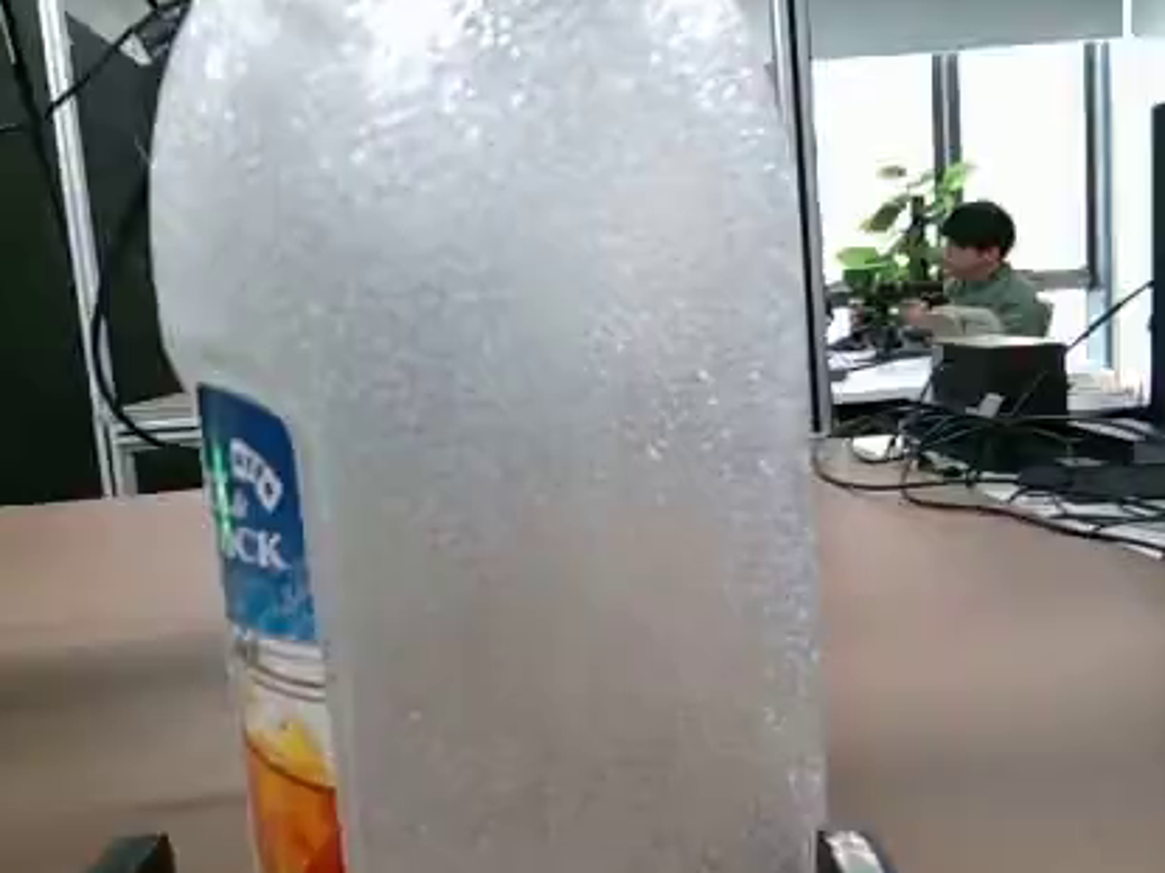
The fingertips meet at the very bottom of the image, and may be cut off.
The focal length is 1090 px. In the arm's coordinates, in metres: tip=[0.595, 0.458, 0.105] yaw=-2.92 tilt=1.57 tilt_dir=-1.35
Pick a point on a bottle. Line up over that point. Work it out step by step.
Bottle: at (509, 492)
Going straight down, the gripper lands: below the picture
Error right in the picture ≈ 0.007 m
Error up in the picture ≈ -0.033 m, after correcting for the viewing angle (in raw pixels, the point is above the landing spot)
Picture right, in the arm's axes = (cos(yaw), sin(yaw)) = (cos(-2.92), sin(-2.92)) = (-0.976, -0.220)
Picture up, in the arm's axes = (-sin(yaw), cos(yaw)) = (0.220, -0.976)
Move = error right × picture right + error up × picture up = 0.007 × (-0.976, -0.220) + (-0.033) × (0.220, -0.976) = (-0.014, 0.031) m
New position = tip + move = (0.595, 0.458) + (-0.014, 0.031) = (0.581, 0.489) m
Length of the move = √((-0.014)² + 0.031²) = 0.034 m
Already lined up (within 0.02 m)? 0.034 ≥ 0.02, so no
